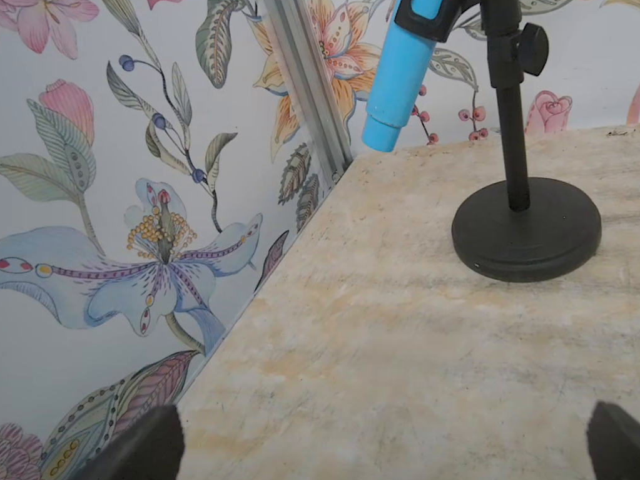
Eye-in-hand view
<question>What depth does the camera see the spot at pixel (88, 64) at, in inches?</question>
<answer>About 13.5 in</answer>
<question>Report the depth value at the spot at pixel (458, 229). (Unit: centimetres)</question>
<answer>About 32.3 cm</answer>
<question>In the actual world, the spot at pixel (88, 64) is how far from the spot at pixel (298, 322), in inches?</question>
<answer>About 9.6 in</answer>
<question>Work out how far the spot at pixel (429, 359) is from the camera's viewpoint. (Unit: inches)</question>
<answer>About 10.3 in</answer>
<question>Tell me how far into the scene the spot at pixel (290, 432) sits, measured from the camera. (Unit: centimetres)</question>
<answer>About 26.6 cm</answer>
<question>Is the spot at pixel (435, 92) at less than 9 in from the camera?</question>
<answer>No</answer>
